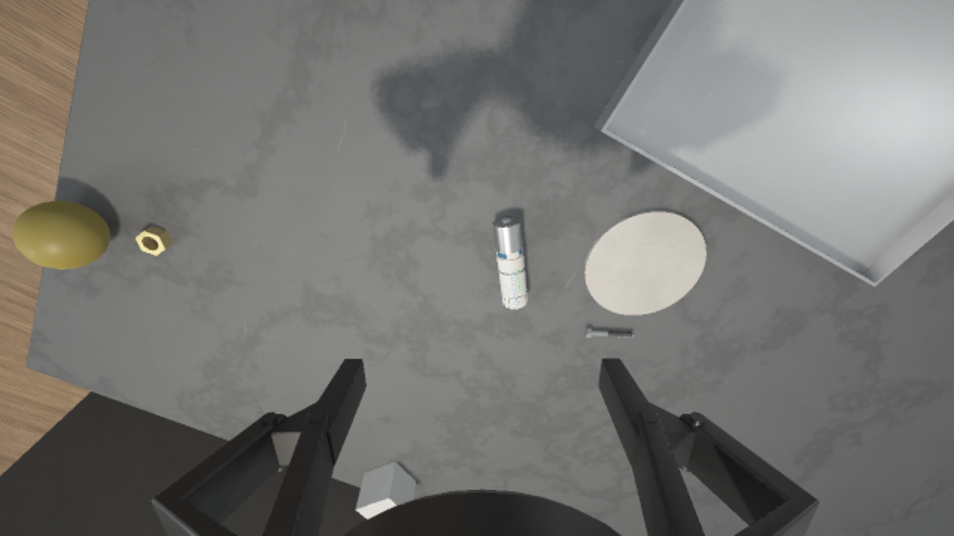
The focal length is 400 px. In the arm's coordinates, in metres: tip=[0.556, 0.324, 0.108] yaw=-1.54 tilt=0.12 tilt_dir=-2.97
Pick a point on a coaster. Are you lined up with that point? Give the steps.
Coaster: pixel (644, 262)
Where the gripper would land: (478, 234)
Offset right in the image ≈ 0.118 m
Offset up in the image ≈ -0.021 m
Image right, in the arm's axes = (cos(yaw), sin(yaw)) = (cos(-1.54), sin(-1.54)) = (0.031, -1.000)
Image up, in the arm's axes = (-sin(yaw), cos(yaw)) = (1.000, 0.031)
Move = offset right × image right + offset up × image up = 0.118 × (0.031, -1.000) + (-0.021) × (1.000, 0.031) = (-0.017, -0.119) m
Target = tip + move = (0.556, 0.324) + (-0.017, -0.119) = (0.539, 0.205) m
Distance to move = √((-0.017)² + (-0.119)²) = 0.120 m
Lined up (within 0.02 m)? 0.120 ≥ 0.02, so no
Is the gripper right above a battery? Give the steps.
Battery: pixel (510, 261)
Where the gripper would land: (478, 234)
Offset right in the image ≈ 0.021 m
Offset up in the image ≈ -0.011 m
Image right, in the arm's axes = (cos(yaw), sin(yaw)) = (cos(-1.54), sin(-1.54)) = (0.031, -1.000)
Image up, in the arm's axes = (-sin(yaw), cos(yaw)) = (1.000, 0.031)
Move = offset right × image right + offset up × image up = 0.021 × (0.031, -1.000) + (-0.011) × (1.000, 0.031) = (-0.010, -0.021) m
Target = tip + move = (0.556, 0.324) + (-0.010, -0.021) = (0.546, 0.303) m
Distance to move = √((-0.010)² + (-0.021)²) = 0.023 m
Lined up (within 0.02 m)? 0.023 ≥ 0.02, so no
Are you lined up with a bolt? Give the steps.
Bolt: pixel (620, 334)
Where the gripper would land: (478, 234)
Offset right in the image ≈ 0.111 m
Offset up in the image ≈ -0.084 m
Image right, in the arm's axes = (cos(yaw), sin(yaw)) = (cos(-1.54), sin(-1.54)) = (0.031, -1.000)
Image up, in the arm's axes = (-sin(yaw), cos(yaw)) = (1.000, 0.031)
Move = offset right × image right + offset up × image up = 0.111 × (0.031, -1.000) + (-0.084) × (1.000, 0.031) = (-0.081, -0.114) m
Target = tip + move = (0.556, 0.324) + (-0.081, -0.114) = (0.475, 0.210) m
Distance to move = √((-0.081)² + (-0.114)²) = 0.140 m
Lined up (within 0.02 m)? 0.140 ≥ 0.02, so no
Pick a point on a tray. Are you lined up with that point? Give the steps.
Tray: pixel (805, 118)
Where the gripper would land: (478, 234)
Offset right in the image ≈ 0.194 m
Offset up in the image ≈ 0.076 m
Image right, in the arm's axes = (cos(yaw), sin(yaw)) = (cos(-1.54), sin(-1.54)) = (0.031, -1.000)
Image up, in the arm's axes = (-sin(yaw), cos(yaw)) = (1.000, 0.031)
Move = offset right × image right + offset up × image up = 0.194 × (0.031, -1.000) + 0.076 × (1.000, 0.031) = (0.082, -0.192) m
Target = tip + move = (0.556, 0.324) + (0.082, -0.192) = (0.638, 0.132) m
Distance to move = √(0.082² + (-0.192)²) = 0.209 m
Lined up (within 0.02 m)? 0.209 ≥ 0.02, so no
